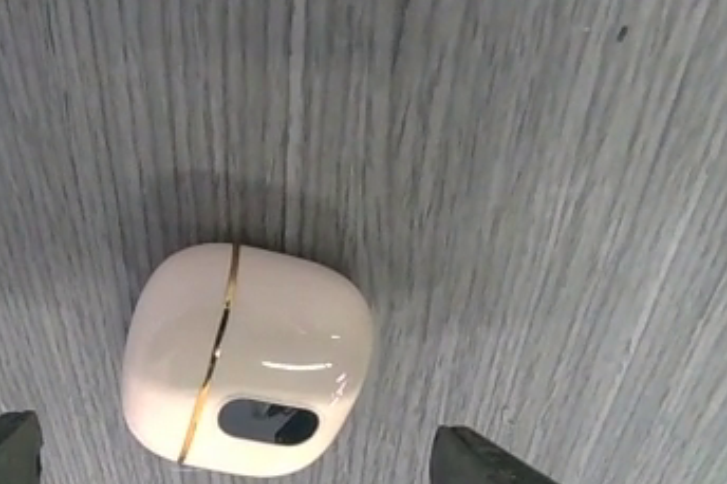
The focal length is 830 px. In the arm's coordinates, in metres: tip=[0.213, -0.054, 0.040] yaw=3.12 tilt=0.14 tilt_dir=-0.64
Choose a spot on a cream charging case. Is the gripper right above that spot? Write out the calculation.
Cream charging case: pixel (248, 356)
Spot straight below the gripper: (236, 418)
Gap right in the image ≈ 0.002 m
Gap up in the image ≈ 0.016 m
Image right, in the arm's axes = (cos(yaw), sin(yaw)) = (cos(3.12), sin(3.12)) = (-1.000, 0.022)
Image up, in the arm's axes = (-sin(yaw), cos(yaw)) = (-0.022, -1.000)
Move = gap right × image right + gap up × image up = 0.002 × (-1.000, 0.022) + 0.016 × (-0.022, -1.000) = (-0.002, -0.016) m
New position = tip + move = (0.213, -0.054) + (-0.002, -0.016) = (0.211, -0.070) m
Length of the move = √((-0.002)² + (-0.016)²) = 0.016 m
Lined up (within 0.02 m)? 0.016 < 0.02, so yes
